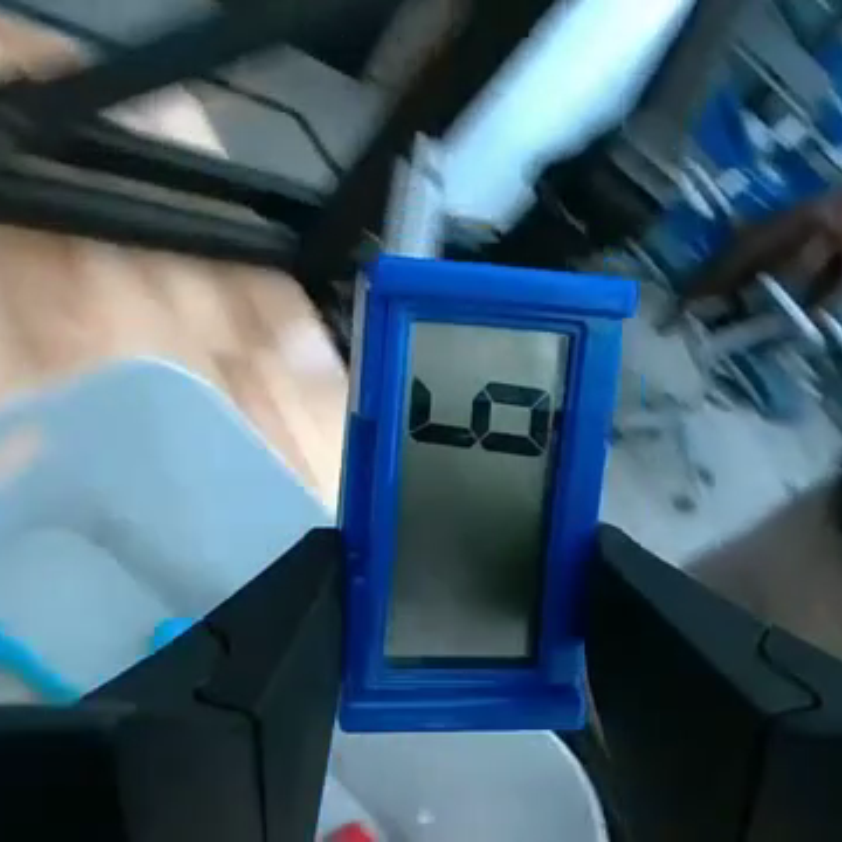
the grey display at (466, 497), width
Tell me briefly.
Maybe 19 millimeters.

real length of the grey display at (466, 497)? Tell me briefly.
It's about 43 millimeters long.

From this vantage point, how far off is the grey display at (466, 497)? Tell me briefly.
The camera is 98 millimeters from the grey display at (466, 497).

